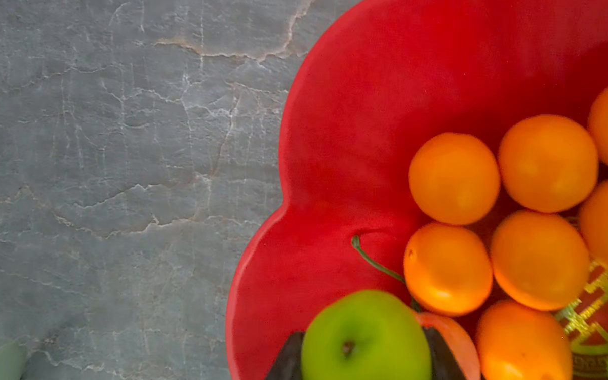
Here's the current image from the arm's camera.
> Can you tell how far the point at 484,198 is from the camera, in inches?
Roughly 4.3 inches
> distance camera the point at 391,116
Answer in inches.
Roughly 4.6 inches
> Depth reading at the point at 501,18, in inches?
Roughly 3.7 inches
> Work out how far the point at 116,73 is from the camera's viewpoint. Answer in inches.
Roughly 8.4 inches
> Compute the depth of the point at 534,356 in camera coordinates. Answer in inches.
Roughly 4.3 inches
> Looking at this photo, what's the depth of the point at 378,243, in inches?
Roughly 5.4 inches
> The point at 484,198 and the point at 534,356: distance, in inches?
Roughly 2.1 inches
